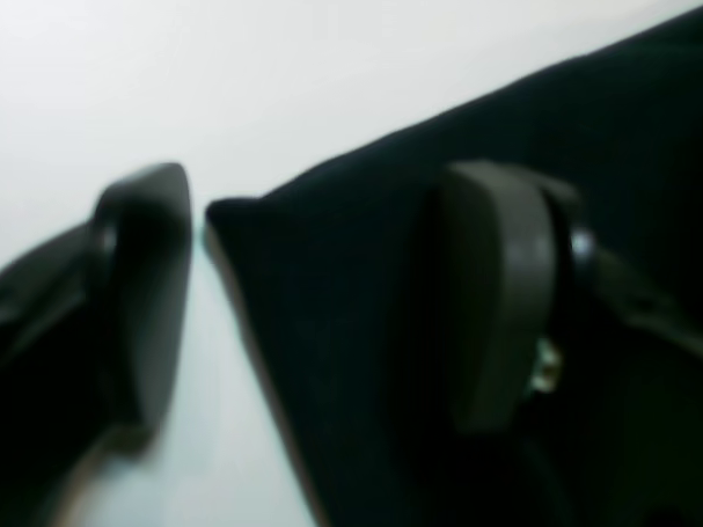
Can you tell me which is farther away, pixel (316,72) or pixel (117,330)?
pixel (316,72)
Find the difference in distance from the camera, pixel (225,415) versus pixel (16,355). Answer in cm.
4.7 centimetres
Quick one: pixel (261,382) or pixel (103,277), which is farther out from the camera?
pixel (261,382)
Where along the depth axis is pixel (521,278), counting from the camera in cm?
8.1 centimetres
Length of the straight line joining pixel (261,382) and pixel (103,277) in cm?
4.4 centimetres
